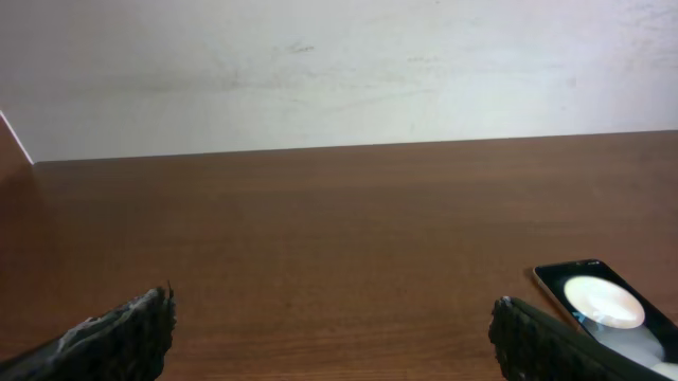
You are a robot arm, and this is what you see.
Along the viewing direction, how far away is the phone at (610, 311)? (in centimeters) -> 28.2
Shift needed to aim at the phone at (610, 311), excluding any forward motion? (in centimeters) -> 22.5 to the right and 14.2 down
